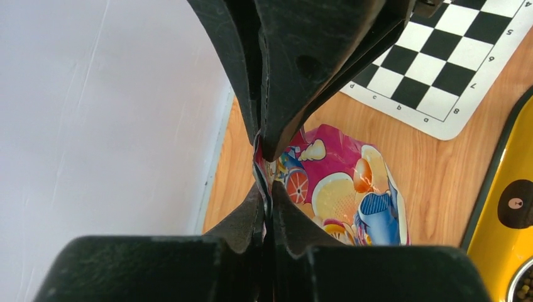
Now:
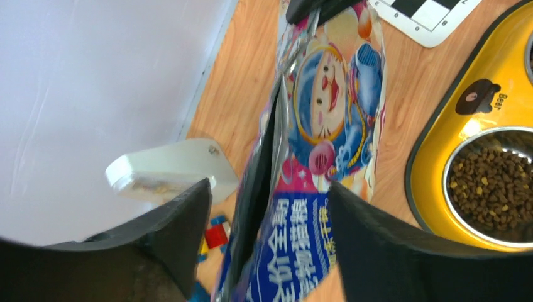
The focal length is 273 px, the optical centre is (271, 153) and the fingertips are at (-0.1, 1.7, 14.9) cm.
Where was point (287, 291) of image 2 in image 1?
out of view
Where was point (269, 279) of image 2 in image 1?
out of view
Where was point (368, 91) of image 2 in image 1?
[383, 233]
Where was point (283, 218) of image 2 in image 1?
out of view
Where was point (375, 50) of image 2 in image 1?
[381, 193]
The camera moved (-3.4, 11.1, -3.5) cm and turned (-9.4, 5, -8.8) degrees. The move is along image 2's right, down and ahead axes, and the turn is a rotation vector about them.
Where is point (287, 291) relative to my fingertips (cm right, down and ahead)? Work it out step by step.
In image 1: out of view, so can't triangulate
Depth: about 20.0 cm
Right of the camera = (x - centre x) * depth / focal length = (287 - 271) * 20.0 / 273 = 1.2 cm
Down from the camera = (y - centre y) * depth / focal length = (291 - 153) * 20.0 / 273 = 10.1 cm
Offset = (right, down, depth) - fingertips = (1.2, 10.1, 20.0) - (-0.1, 1.7, 14.9) = (1.3, 8.4, 5.1) cm
Between the fingers? no
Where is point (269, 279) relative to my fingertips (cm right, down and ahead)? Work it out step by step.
In image 1: out of view, so can't triangulate
Depth: about 19.6 cm
Right of the camera = (x - centre x) * depth / focal length = (269 - 271) * 19.6 / 273 = -0.1 cm
Down from the camera = (y - centre y) * depth / focal length = (279 - 153) * 19.6 / 273 = 9.0 cm
Offset = (right, down, depth) - fingertips = (-0.1, 9.0, 19.6) - (-0.1, 1.7, 14.9) = (0.0, 7.3, 4.7) cm
Between the fingers? no
